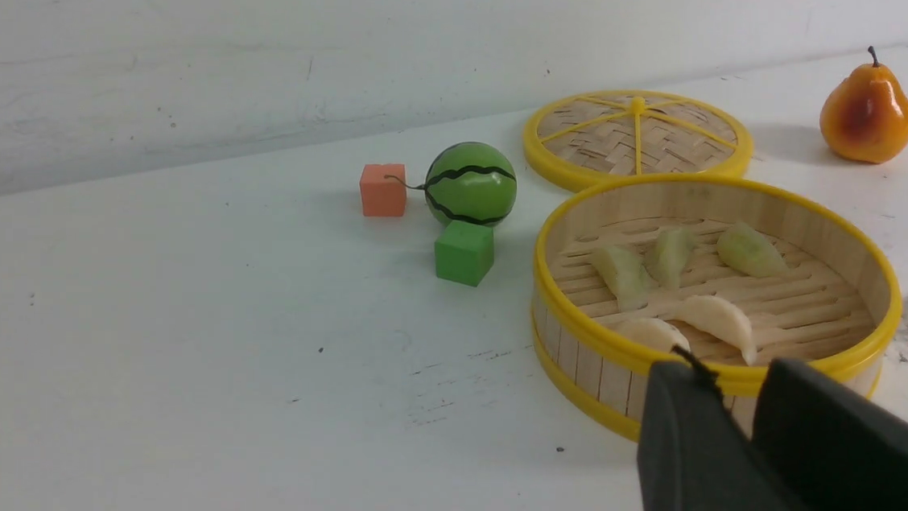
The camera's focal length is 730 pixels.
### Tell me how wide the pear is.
~0.079 m

